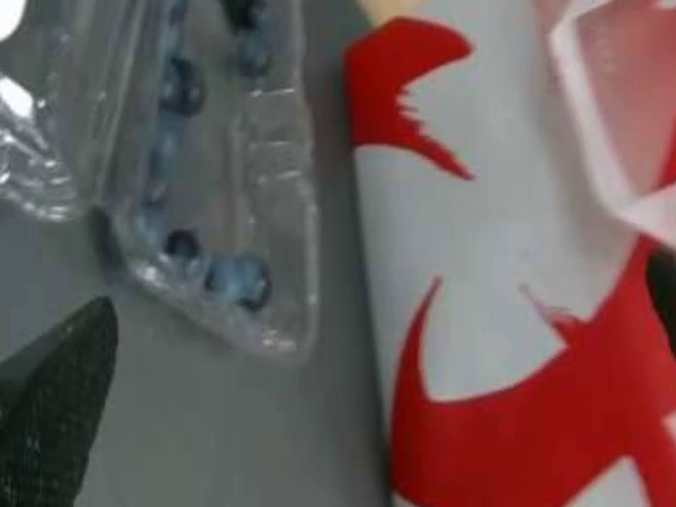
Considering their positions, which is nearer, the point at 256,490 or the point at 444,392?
the point at 256,490

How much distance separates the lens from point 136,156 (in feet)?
0.783

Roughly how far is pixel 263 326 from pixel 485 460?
12.9cm

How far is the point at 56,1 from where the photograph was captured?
22.0cm

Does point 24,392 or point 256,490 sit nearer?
point 24,392

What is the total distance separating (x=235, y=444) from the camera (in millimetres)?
250

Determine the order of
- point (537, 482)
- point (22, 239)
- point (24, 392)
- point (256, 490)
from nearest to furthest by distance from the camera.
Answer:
1. point (24, 392)
2. point (22, 239)
3. point (256, 490)
4. point (537, 482)

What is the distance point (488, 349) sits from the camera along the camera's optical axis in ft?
1.111

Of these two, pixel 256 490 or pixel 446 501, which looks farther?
pixel 446 501

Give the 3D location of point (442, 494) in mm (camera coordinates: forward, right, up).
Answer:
(335, 54, -94)

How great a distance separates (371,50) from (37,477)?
1.304 feet

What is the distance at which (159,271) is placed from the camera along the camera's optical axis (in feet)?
0.767

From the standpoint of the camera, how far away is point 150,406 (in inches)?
8.55

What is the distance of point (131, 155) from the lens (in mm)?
236

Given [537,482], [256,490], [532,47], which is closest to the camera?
[256,490]

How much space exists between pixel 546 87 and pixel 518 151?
0.104ft

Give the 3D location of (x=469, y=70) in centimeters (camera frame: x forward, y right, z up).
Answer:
(39.4, 8.1, 8.5)

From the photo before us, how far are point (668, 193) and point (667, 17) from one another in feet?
0.308

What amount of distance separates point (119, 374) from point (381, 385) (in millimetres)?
192

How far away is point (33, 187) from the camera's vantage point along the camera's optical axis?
19.9 centimetres

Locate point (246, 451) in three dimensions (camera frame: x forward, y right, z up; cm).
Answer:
(25.5, -3.6, -5.9)

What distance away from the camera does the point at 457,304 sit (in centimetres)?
35.5

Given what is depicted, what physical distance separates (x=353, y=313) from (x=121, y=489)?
18.9cm
